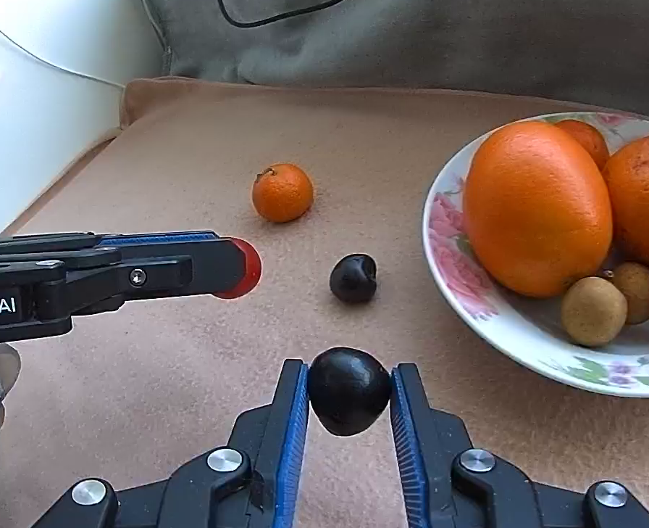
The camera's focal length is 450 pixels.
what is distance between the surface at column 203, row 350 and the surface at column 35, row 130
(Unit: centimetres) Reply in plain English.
My estimate is 37.3 cm.

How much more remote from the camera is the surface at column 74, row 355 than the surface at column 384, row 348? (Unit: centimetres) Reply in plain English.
The gap is 5.2 cm.

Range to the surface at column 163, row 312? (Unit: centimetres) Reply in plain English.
Roughly 25.1 cm.

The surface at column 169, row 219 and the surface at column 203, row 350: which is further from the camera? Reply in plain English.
The surface at column 169, row 219, by depth.

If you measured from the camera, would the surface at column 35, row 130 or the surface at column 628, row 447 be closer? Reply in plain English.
The closer one is the surface at column 628, row 447.

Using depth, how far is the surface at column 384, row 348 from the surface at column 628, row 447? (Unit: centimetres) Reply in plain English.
My estimate is 11.2 cm.

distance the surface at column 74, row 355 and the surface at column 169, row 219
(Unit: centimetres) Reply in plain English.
Best guess: 12.4 cm.

